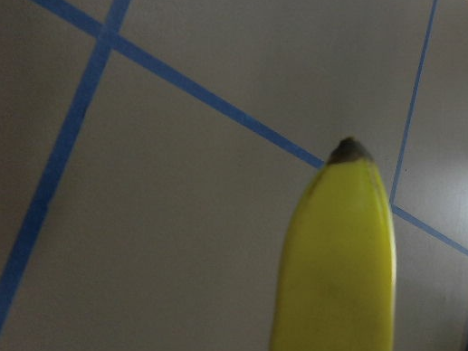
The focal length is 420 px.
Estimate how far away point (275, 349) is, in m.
0.115
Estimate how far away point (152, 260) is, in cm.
28.7
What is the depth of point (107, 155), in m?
0.259
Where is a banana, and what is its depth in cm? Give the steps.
Location: (335, 294)
Opposite edges: (282, 253), (394, 258)
Apparent span = sqrt((394 - 282)**2 + (258 - 253)**2) = 112 px
Actual span ~ 3.1 cm
Distance from the camera = focal length * actual span / apparent span = 420 * 3.1 / 112 = 11.6 cm
